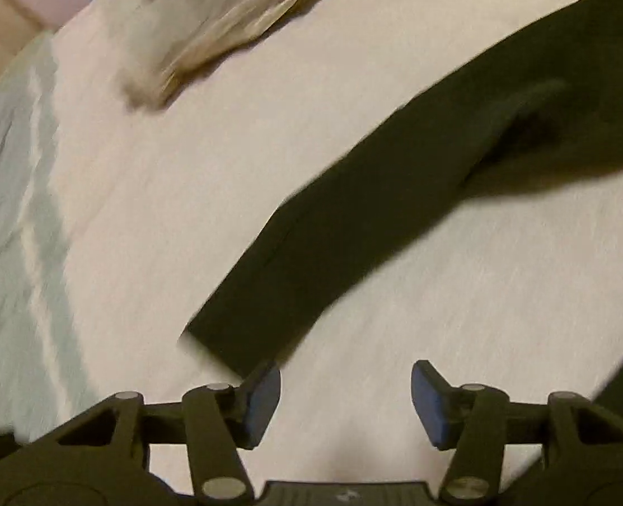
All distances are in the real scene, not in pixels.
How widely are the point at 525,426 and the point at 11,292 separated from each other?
2.235 feet

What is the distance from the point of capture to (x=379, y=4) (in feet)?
1.442

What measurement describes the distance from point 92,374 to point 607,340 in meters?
0.503

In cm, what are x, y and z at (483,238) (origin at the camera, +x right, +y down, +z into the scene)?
(13.0, -1.3, 29.6)

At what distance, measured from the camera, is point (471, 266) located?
0.960 ft

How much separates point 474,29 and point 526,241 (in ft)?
0.820

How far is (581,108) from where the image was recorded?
0.967ft

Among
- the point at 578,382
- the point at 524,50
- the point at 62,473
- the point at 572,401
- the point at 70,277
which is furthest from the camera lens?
the point at 70,277

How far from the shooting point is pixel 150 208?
0.459 metres

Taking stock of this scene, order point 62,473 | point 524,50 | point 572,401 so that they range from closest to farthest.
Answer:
point 62,473, point 572,401, point 524,50

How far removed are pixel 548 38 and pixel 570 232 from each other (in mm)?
215

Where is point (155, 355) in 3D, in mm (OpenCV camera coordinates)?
(-158, 99, 385)

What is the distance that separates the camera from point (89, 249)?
1.591ft

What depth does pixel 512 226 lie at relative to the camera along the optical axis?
0.952 feet

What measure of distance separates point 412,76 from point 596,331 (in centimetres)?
28.8

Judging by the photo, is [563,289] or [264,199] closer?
[563,289]

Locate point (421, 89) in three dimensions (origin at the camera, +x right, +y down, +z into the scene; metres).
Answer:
(0.101, -0.159, 0.367)

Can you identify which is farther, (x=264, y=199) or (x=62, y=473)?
(x=264, y=199)

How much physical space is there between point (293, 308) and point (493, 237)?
0.168 m

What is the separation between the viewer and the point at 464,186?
31.6 centimetres

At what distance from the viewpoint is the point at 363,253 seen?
32.8 centimetres

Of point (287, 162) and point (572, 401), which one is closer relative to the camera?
point (572, 401)

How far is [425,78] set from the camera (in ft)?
1.218
